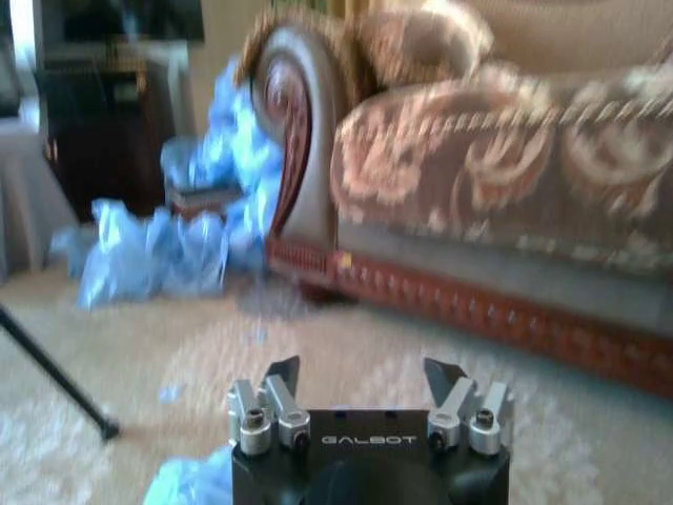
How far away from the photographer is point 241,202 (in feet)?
4.35

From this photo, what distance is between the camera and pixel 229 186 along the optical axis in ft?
4.79

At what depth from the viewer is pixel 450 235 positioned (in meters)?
0.68

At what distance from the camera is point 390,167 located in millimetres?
719

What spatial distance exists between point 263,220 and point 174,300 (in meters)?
0.35

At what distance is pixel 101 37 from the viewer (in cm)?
168.4

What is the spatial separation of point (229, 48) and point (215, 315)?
1704 mm

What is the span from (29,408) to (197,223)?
2.073 feet

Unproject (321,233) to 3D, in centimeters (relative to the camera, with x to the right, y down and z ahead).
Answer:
(-5.4, -5.7, 95.2)

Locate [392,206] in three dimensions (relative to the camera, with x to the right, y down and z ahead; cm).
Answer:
(11.0, -8.6, 72.6)

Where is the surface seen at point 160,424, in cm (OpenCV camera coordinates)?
(-36.4, 24.7, 68.5)

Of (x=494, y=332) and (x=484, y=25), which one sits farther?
(x=484, y=25)

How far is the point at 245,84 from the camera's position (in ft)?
3.20

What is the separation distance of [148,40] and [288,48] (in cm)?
135.1

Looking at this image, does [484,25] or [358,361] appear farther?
[484,25]

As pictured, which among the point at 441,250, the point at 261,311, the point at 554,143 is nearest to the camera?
the point at 554,143

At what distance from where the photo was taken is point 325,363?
0.83m

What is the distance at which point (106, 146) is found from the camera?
5.791ft

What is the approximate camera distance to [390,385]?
0.76m

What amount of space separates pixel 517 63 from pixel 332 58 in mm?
784

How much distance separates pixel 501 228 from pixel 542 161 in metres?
0.10

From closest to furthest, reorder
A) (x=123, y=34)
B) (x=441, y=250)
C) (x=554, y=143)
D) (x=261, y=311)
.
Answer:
(x=554, y=143)
(x=441, y=250)
(x=261, y=311)
(x=123, y=34)

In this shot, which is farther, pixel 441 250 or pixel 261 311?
pixel 261 311
